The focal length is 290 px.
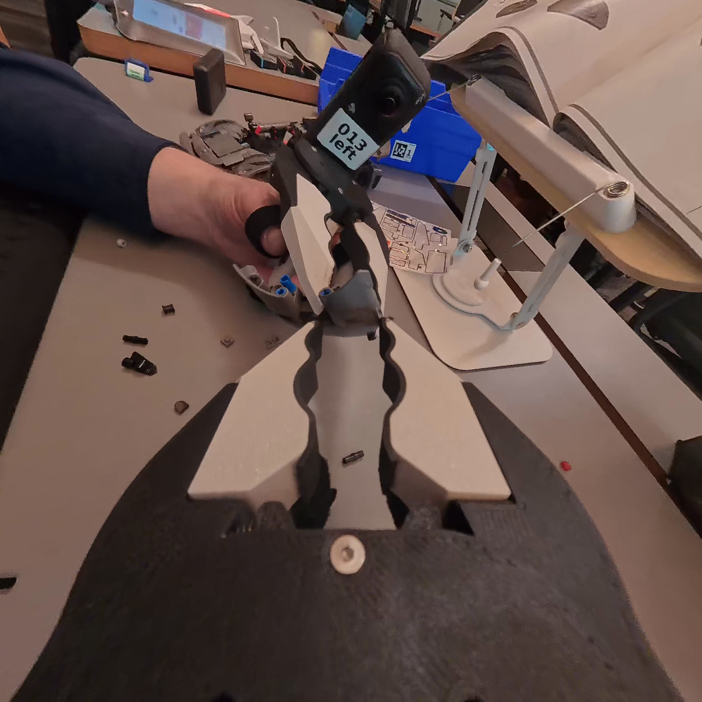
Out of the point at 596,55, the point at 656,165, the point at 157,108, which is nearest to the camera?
the point at 656,165

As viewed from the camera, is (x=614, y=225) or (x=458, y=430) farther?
(x=614, y=225)

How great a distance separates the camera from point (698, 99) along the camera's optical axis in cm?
16.2

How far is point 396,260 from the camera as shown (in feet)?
1.25

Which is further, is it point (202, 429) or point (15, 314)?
point (15, 314)

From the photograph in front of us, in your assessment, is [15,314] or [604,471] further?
[604,471]

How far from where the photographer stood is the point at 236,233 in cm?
25.3

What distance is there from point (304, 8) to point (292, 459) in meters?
1.86

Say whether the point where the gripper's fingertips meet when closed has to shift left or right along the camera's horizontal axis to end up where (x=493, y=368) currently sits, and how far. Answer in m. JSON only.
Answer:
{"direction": "right", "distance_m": 0.153}

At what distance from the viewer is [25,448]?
6.98 inches

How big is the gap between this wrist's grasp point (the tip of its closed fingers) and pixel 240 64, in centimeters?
72.1

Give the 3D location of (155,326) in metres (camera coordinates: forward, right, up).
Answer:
(0.246, -0.164, 0.020)

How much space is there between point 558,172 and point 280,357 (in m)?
0.23

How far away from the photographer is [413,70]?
7.13 inches

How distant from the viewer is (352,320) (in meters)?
0.15

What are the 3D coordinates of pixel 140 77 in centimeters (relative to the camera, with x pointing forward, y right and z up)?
(50.2, -35.9, 46.7)

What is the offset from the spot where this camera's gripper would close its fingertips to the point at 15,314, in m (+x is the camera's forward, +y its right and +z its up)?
(0.055, -0.237, 0.011)

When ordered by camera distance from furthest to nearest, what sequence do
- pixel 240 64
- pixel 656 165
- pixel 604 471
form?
pixel 240 64 > pixel 604 471 > pixel 656 165

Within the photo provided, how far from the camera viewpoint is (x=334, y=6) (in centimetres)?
141.0

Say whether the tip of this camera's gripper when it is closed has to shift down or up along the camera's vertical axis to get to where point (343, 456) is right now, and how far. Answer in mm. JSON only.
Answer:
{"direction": "down", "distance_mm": 95}

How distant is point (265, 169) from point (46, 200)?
0.696 feet

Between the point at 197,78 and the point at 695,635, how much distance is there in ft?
2.69

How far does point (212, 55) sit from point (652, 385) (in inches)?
32.27

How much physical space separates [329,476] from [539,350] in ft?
0.95

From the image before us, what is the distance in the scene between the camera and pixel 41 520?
0.16 m

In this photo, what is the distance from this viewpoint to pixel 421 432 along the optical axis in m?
0.08

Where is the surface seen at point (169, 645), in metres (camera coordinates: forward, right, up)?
(0.040, -0.025, -0.040)
